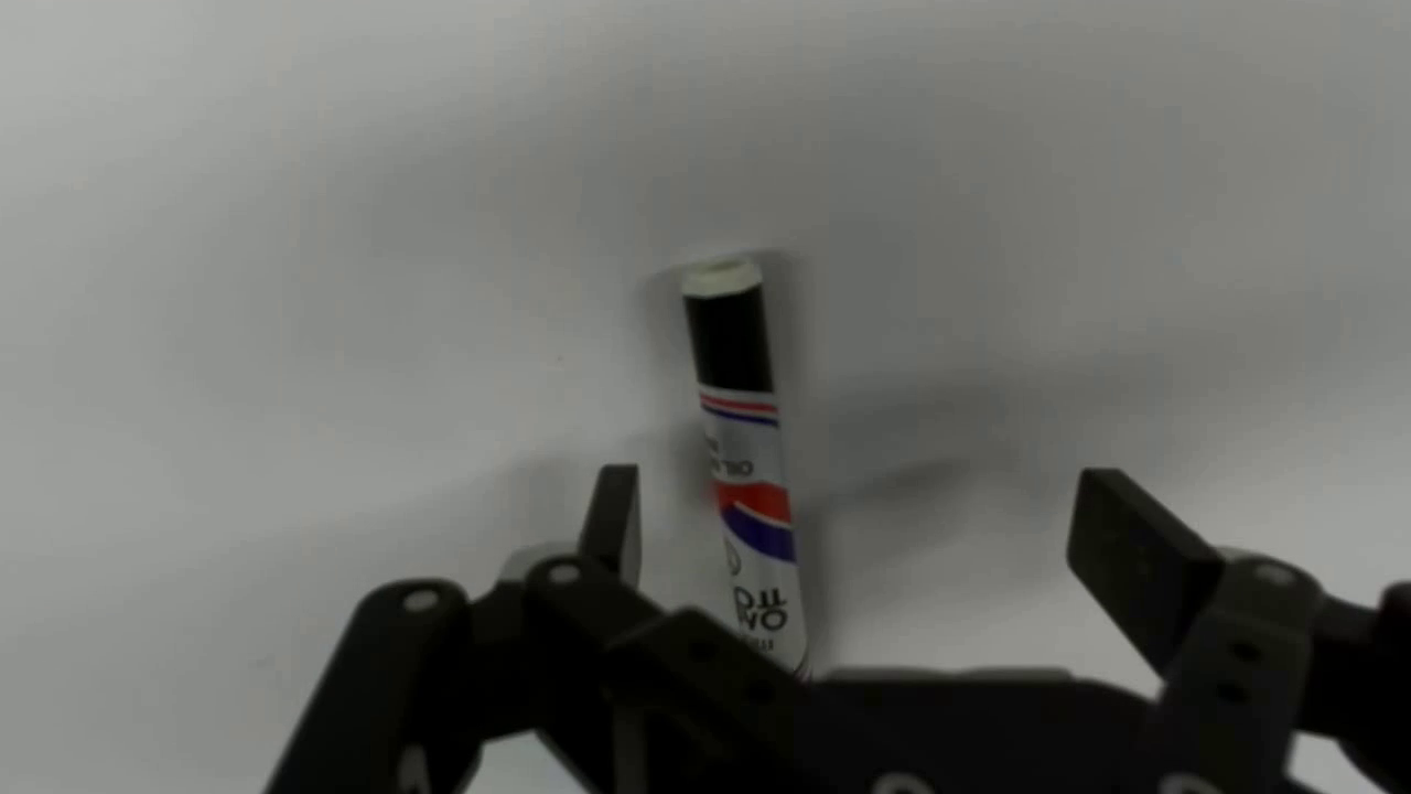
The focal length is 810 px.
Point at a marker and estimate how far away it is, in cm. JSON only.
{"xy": [722, 285], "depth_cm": 15.4}
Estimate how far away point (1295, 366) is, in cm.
18.0
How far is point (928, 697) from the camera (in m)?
0.093
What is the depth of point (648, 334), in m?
0.170
